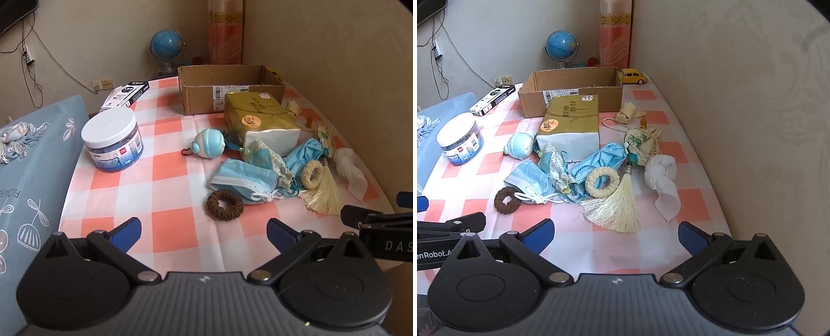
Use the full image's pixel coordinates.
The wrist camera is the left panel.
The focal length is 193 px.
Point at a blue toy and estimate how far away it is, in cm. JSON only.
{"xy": [209, 147], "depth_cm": 28.6}
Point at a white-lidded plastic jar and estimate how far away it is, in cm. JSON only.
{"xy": [113, 140], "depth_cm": 25.9}
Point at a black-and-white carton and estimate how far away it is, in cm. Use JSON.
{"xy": [126, 97], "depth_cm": 44.3}
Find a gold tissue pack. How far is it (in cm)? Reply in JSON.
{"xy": [258, 121], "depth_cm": 27.8}
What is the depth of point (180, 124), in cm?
37.8
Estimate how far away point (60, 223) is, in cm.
23.4
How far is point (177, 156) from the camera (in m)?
0.320
